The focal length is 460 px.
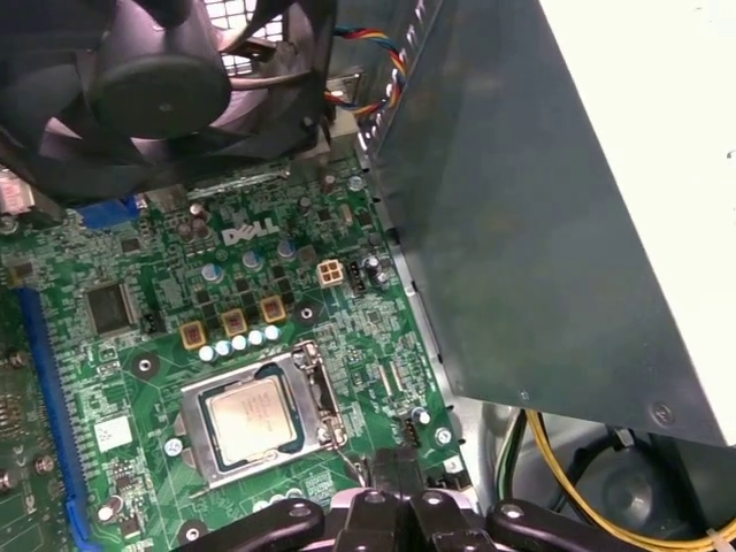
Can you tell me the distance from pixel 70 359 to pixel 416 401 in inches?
6.20

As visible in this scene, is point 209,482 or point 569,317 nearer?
point 569,317

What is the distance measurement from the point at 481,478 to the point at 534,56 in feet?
0.641

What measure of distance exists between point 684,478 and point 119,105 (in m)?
0.298

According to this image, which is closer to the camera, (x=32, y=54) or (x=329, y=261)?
(x=32, y=54)

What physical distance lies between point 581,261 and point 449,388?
13.6cm

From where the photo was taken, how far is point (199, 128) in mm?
141

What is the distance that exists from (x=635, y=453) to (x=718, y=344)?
0.620ft

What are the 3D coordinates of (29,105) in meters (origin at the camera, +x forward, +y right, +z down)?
(0.120, -0.090, -0.047)

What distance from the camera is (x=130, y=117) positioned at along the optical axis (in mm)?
125

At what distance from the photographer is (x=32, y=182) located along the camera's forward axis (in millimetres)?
136

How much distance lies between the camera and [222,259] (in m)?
0.217

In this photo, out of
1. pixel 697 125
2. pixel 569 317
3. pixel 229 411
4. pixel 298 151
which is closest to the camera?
pixel 697 125

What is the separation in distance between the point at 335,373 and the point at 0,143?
0.150m

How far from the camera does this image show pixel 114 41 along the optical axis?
10.9 cm

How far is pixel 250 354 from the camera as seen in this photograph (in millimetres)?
210

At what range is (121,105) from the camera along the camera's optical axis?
0.119 m

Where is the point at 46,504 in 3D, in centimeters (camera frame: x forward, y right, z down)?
(16.3, -11.7, 8.1)

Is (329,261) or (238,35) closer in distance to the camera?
(238,35)

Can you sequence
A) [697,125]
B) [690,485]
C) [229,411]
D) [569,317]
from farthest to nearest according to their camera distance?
[690,485] → [229,411] → [569,317] → [697,125]

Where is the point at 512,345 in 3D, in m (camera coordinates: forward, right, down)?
(0.158, 0.050, 0.022)

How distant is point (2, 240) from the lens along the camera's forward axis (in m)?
0.199

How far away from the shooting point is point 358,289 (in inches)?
8.57
